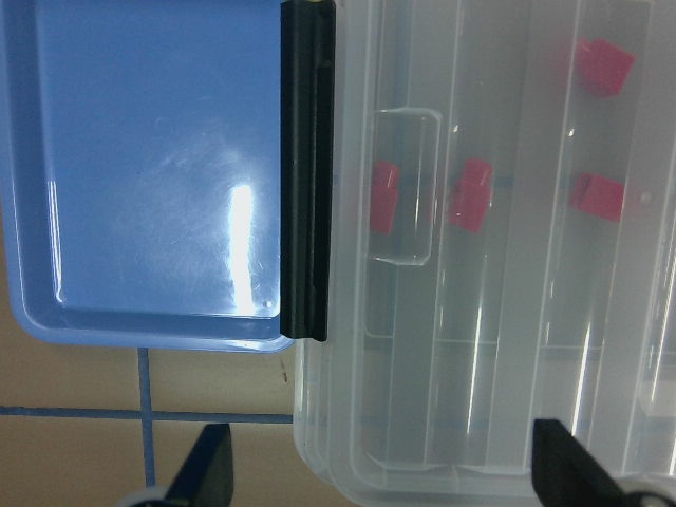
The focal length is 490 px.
Prompt: How far from the camera would you say point (238,156) is?
Options: 434 millimetres | 238 millimetres
Response: 434 millimetres

Prompt: In this picture, how far from the camera is point (57,448)?
Options: 498 millimetres | 251 millimetres | 127 millimetres | 987 millimetres
Response: 498 millimetres

Prompt: Which is at less depth: point (313,283) or point (200,455)?
Options: point (313,283) | point (200,455)
Response: point (200,455)

Prompt: What distance is point (314,325) from the camera at?
Options: 167 millimetres | 269 millimetres | 104 millimetres
Response: 269 millimetres

